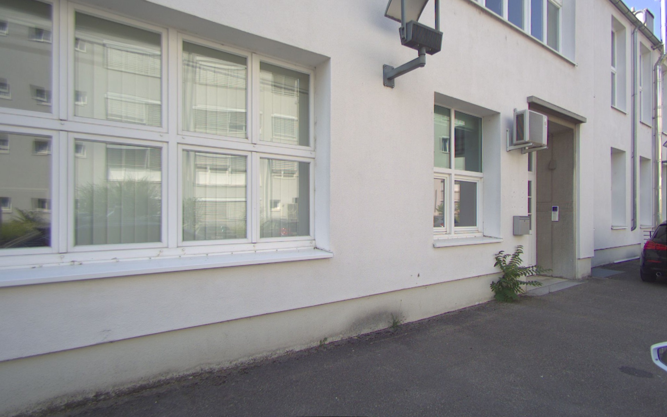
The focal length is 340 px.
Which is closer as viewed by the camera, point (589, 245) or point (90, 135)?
point (90, 135)

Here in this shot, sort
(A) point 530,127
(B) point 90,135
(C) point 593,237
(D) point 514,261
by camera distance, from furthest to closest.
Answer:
(C) point 593,237 → (D) point 514,261 → (A) point 530,127 → (B) point 90,135

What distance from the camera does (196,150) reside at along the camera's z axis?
3.37m

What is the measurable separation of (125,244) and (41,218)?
75 centimetres

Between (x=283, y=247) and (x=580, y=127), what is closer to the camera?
(x=283, y=247)

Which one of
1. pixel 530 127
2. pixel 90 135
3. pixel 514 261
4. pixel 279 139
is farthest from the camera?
pixel 514 261

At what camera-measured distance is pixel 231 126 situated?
387 centimetres

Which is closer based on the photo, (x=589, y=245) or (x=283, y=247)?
(x=283, y=247)

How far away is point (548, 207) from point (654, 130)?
8901 millimetres

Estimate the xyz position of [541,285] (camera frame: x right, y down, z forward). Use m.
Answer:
(4.18, 1.45, 6.94)

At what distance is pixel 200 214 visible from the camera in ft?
12.2

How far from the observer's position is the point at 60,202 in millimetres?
2747

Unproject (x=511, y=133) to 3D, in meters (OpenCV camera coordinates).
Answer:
(2.96, -1.25, 5.75)

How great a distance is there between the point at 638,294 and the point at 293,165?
22.7 ft

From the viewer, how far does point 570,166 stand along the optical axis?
7.80 m

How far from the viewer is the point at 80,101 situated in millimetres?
3055

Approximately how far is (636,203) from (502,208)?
11.2 metres

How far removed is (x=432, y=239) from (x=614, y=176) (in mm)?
9978

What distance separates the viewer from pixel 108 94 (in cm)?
317

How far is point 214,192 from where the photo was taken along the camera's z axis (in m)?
3.81

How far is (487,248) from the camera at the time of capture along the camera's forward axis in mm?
5702

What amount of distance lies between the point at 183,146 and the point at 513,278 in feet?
18.9

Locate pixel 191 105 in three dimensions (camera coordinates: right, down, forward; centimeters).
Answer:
(-151, -106, 357)
